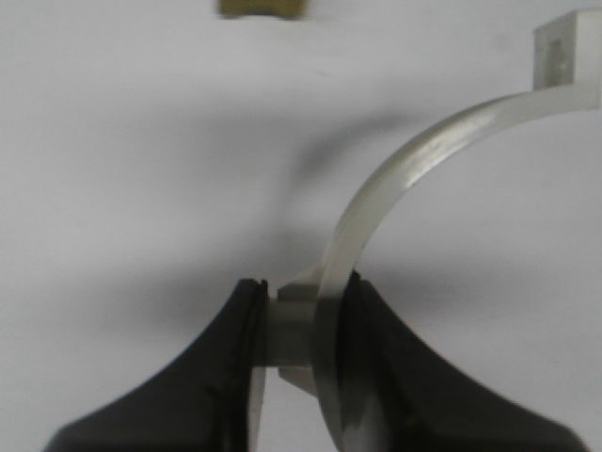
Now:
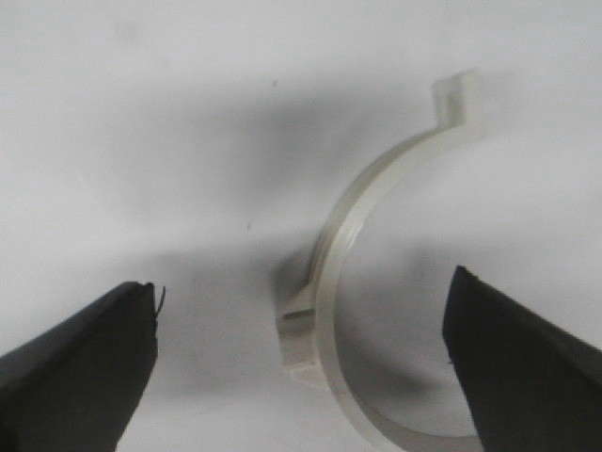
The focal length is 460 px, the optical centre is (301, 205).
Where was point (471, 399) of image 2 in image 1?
on the gripper
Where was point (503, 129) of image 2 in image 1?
out of view
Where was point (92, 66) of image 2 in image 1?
[461, 61]
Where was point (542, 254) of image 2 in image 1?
out of view
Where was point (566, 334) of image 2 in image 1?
on the gripper
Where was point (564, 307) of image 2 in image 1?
out of view
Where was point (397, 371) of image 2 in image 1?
out of view
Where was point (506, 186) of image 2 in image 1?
out of view
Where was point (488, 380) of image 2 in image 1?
on the gripper
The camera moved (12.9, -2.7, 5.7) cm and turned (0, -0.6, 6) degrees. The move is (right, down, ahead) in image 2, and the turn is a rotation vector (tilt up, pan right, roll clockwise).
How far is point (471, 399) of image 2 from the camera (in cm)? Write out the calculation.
Same point in image 1: it moves with the camera, so can't triangulate
Estimated depth: about 10.0 cm
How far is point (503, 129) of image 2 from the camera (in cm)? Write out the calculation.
Same point in image 1: out of view, so can't triangulate
Estimated depth: about 16.3 cm
